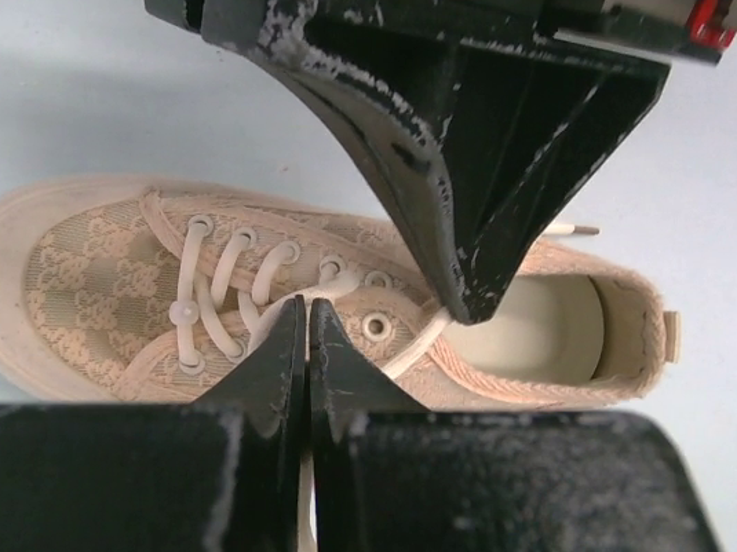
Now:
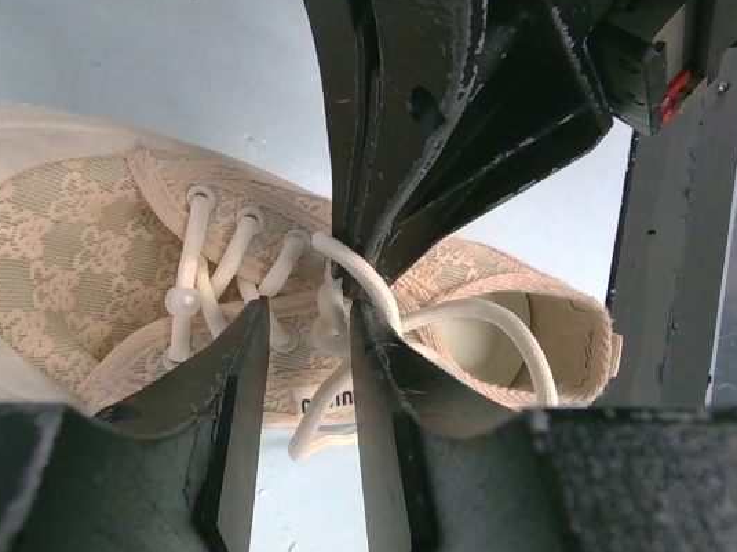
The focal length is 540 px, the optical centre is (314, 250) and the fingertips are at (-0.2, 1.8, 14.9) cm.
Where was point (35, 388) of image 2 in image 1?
[81, 389]
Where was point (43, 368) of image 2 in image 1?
[85, 373]
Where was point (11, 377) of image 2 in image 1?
[63, 380]
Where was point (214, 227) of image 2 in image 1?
[209, 248]
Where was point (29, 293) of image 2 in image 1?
[72, 315]
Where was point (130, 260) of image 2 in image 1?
[160, 285]
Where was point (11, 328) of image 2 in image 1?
[58, 342]
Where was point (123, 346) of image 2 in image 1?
[142, 353]
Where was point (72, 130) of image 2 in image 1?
[92, 186]
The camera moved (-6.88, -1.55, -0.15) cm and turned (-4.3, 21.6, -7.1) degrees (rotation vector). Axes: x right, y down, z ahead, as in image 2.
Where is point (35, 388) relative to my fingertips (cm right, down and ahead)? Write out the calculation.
In image 1: (81, 389)
Lens distortion: small
Corrected for the turn = (81, 389) rotated by (4.3, -21.6, 7.1) degrees = (-236, 328)
Disparity in x = -236 - 35 = -271 px
Pixels from centre = -236 - 314 = -550 px
Depth = (focal length · move right - pixels from centre · move ahead) / disparity = (540 · (-6.88) - (-550) · (-0.15)) / (-271) = (-3715.2 - 82.5) / (-271) = -3797.7 / (-271) = 14.0 cm
Right of the camera = (x - centre x) · depth / focal length = (35 - 314) · 14.0 / 540 = -7.2 cm
Down from the camera = (y - centre y) · depth / focal length = (388 - 250) · 14.0 / 540 = 3.6 cm
From the fingertips = (right, down, depth) - fingertips = (-7.2, 3.6, 14.0) - (-0.2, 1.8, 14.9) = (-7.0, 1.8, -0.9) cm
Is that point where the fingertips would close? no
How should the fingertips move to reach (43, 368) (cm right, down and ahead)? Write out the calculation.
In image 1: (85, 373)
Lens distortion: small
Corrected for the turn = (85, 373) rotated by (4.3, -21.6, 7.1) degrees = (-228, 308)
Disparity in x = -228 - 43 = -271 px
Pixels from centre = -228 - 314 = -542 px
Depth = (focal length · move right - pixels from centre · move ahead) / disparity = (540 · (-6.88) - (-542) · (-0.15)) / (-271) = (-3715.2 - 81.3) / (-271) = -3796.5 / (-271) = 14.0 cm
Right of the camera = (x - centre x) · depth / focal length = (43 - 314) · 14.0 / 540 = -7.0 cm
Down from the camera = (y - centre y) · depth / focal length = (368 - 250) · 14.0 / 540 = 3.1 cm
From the fingertips = (right, down, depth) - fingertips = (-7.0, 3.1, 14.0) - (-0.2, 1.8, 14.9) = (-6.8, 1.3, -0.9) cm
Is that point where the fingertips would close? no
